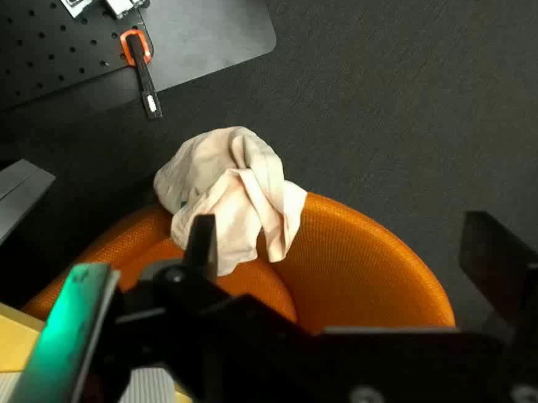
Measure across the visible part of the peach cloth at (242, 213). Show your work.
Actual span ≈ 20.7 cm
Edge pixels: (176, 153), (286, 252)
Span in pixels = √((286 − 176)² + (252 − 153)²) = 148 px
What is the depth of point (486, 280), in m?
0.14
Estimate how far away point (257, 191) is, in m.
0.54
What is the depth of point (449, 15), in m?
1.41
